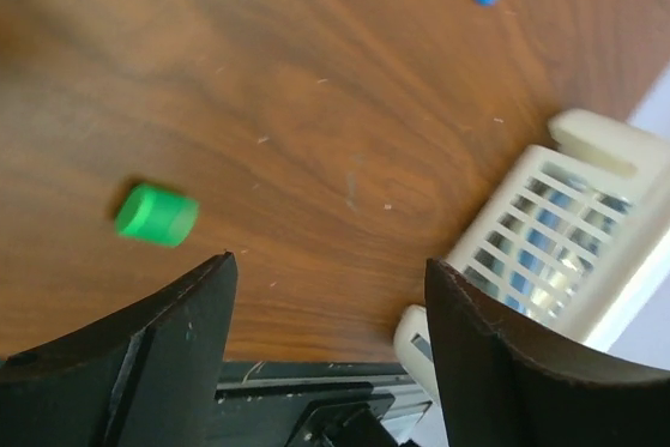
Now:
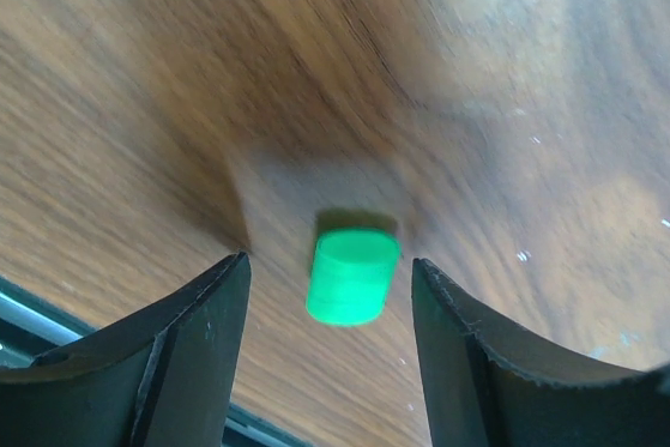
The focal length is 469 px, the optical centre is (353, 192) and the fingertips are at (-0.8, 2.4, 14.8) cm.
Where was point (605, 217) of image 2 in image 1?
[290, 93]
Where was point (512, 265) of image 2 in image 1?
[261, 148]
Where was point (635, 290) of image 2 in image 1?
[338, 127]
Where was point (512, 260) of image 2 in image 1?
[259, 145]
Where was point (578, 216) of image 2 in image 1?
[275, 100]
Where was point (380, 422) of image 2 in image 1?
[262, 309]
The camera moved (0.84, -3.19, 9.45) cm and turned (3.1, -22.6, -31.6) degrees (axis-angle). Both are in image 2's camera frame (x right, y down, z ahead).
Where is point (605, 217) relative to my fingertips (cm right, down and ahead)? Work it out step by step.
Match in image 1: (290, 93)
Lens distortion: small
Corrected for the turn = (290, 93) rotated by (-3.1, 22.6, 31.6) degrees = (526, 147)
Disparity in x = 526 - 605 = -79 px
Pixels from centre = 526 - 353 = 173 px
Depth = (focal length * move right - pixels from centre * move ahead) / disparity = (469 * 0.84 - 173 * 9.45) / (-79) = (393.96 - 1634.85) / (-79) = -1240.89 / (-79) = 15.7 cm
Right of the camera = (x - centre x) * depth / focal length = (605 - 353) * 15.7 / 469 = 8.4 cm
Down from the camera = (y - centre y) * depth / focal length = (217 - 192) * 15.7 / 469 = 0.8 cm
From the fingertips = (right, down, depth) - fingertips = (8.4, 0.8, 15.7) - (-0.8, 2.4, 14.8) = (9.2, -1.6, 0.9) cm
Between the fingers? no
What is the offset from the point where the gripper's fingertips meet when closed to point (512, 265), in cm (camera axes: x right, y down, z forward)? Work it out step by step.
Match in image 1: (261, 148)
Lens distortion: small
Corrected for the turn = (261, 148) rotated by (-3.1, 22.6, 31.6) degrees = (469, 181)
Disparity in y = 181 - 265 = -84 px
Pixels from centre = 181 - 192 = -11 px
Depth = (focal length * move down - pixels from centre * move ahead) / disparity = (469 * (-3.19) - (-11) * 9.45) / (-84) = (-1496.11 - (-103.95)) / (-84) = -1392.16 / (-84) = 16.6 cm
Right of the camera = (x - centre x) * depth / focal length = (512 - 353) * 16.6 / 469 = 5.6 cm
Down from the camera = (y - centre y) * depth / focal length = (265 - 192) * 16.6 / 469 = 2.6 cm
From the fingertips = (right, down, depth) - fingertips = (5.6, 2.6, 16.6) - (-0.8, 2.4, 14.8) = (6.4, 0.2, 1.8) cm
Between the fingers? no
